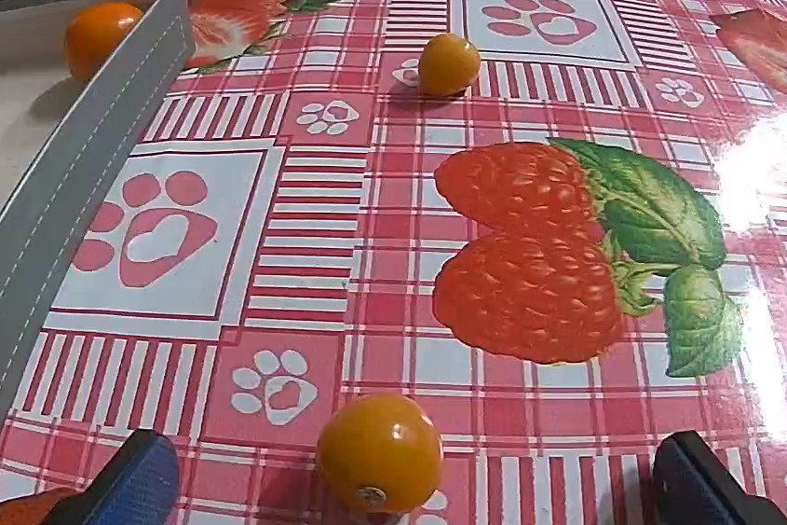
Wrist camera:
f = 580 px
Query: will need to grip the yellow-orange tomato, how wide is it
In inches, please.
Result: Around 0.9 inches, I'd say.
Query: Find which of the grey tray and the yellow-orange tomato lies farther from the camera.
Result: The grey tray, it's more distant.
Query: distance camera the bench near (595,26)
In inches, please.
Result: Estimated at 8.8 inches.
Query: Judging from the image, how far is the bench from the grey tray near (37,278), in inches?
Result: ~9.0 inches
